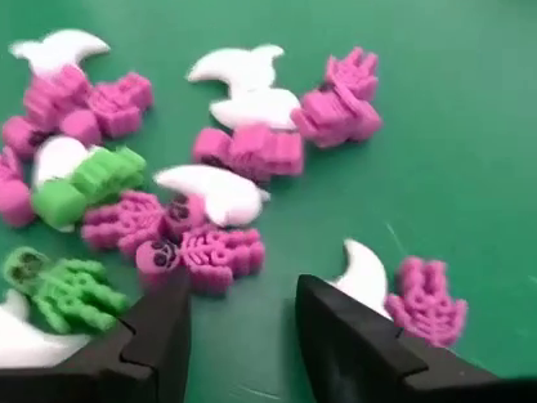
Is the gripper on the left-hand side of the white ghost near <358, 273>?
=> Yes
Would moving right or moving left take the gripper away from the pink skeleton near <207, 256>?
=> right
